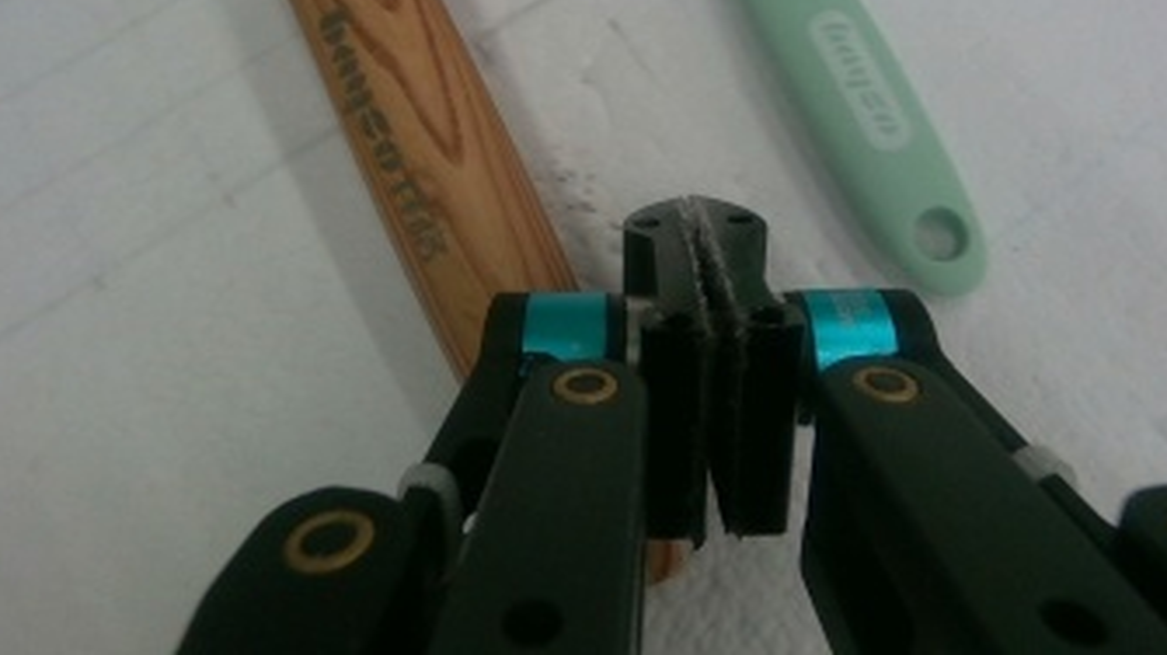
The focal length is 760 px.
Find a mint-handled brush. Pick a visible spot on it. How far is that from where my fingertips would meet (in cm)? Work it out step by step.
Where the fingertips would meet: at (669, 293), depth ≈ 11.2 cm
Mint-handled brush: at (848, 85), depth ≈ 11.4 cm
Ahead = object depth − fingertip depth = 11.4 − 11.2 = 0.2 cm
Right of the fingertips ≈ 2.7 cm
Down from the fingertips ≈ -3.1 cm
Total distance = √(ahead² + right² + down²) = √(0.2² + 2.7² + (-3.1)²) = 4.1 cm
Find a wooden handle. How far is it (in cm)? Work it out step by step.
Location: (458, 203)
Opposite edges: (342, 117), (468, 58)
Size in pixels = √((468 − 342)² + (117 − 58)²) = 139 px
True size ≈ 2.1 cm
Distance from the camera = focal length × true size ÷ size in pixels = 760 × 2.1 ÷ 139 = 11.5 cm
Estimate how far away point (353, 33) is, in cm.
11.8
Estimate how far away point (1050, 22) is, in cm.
12.3
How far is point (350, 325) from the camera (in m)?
0.115
